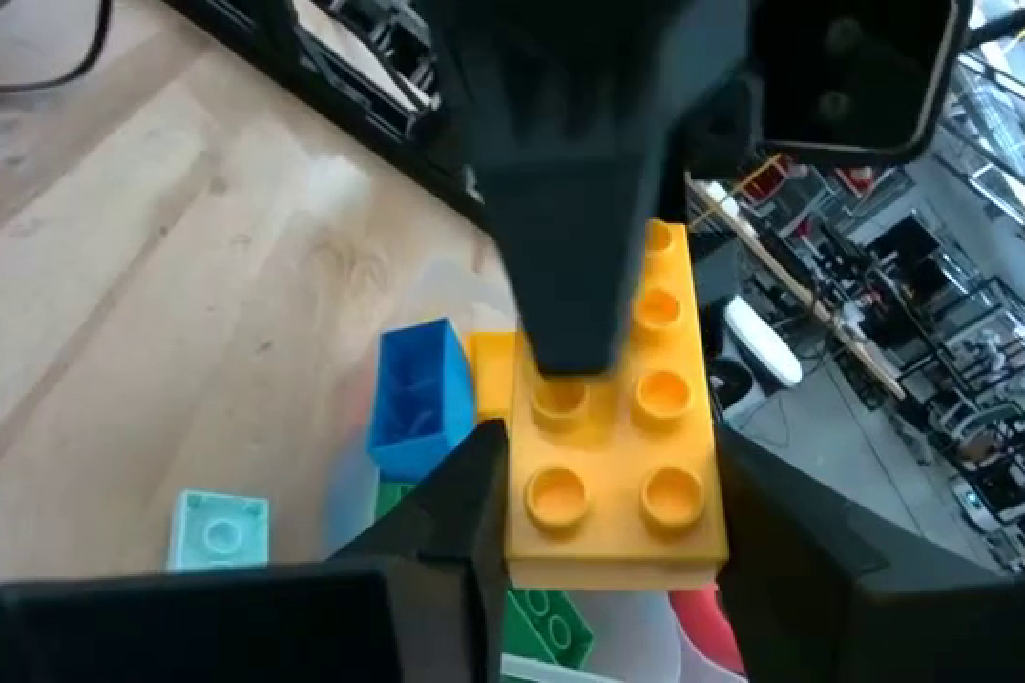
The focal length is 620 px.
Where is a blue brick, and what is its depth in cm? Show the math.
Location: (424, 380)
Opposite edges: (375, 400), (472, 400)
Size in pixels = 472 - 375 = 97 px
Real size ≈ 3.9 cm
Depth = focal length * real size / size in pixels = 620 * 3.9 / 97 = 24.9 cm
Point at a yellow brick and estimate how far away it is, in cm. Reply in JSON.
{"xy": [615, 504], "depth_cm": 7.9}
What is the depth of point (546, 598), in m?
0.251
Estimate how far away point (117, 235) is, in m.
0.279
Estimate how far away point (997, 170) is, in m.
4.705
